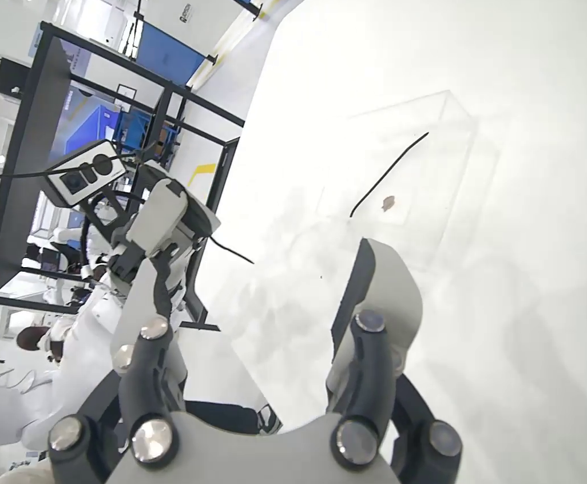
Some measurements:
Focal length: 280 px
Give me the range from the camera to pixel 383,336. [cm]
The camera sees pixel 383,336 at a depth of 8.3cm.
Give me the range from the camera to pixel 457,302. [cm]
The camera sees pixel 457,302 at a depth of 19.2cm.
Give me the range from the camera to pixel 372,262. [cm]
The camera sees pixel 372,262 at a depth of 9.8cm.
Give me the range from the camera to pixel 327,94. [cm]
The camera sees pixel 327,94 at a depth of 38.0cm.
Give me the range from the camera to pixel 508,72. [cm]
The camera sees pixel 508,72 at a depth of 20.4cm.
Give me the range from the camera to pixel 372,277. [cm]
The camera sees pixel 372,277 at a depth of 9.3cm.
